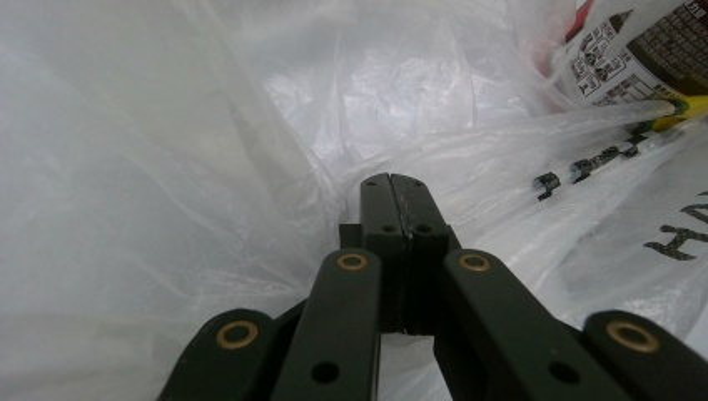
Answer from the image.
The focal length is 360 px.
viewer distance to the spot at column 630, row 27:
0.12 meters.
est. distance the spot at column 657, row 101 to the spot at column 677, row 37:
0.02 meters.
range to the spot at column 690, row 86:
0.12 meters.
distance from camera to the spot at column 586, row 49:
0.14 meters.
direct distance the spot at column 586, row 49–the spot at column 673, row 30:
0.03 meters.
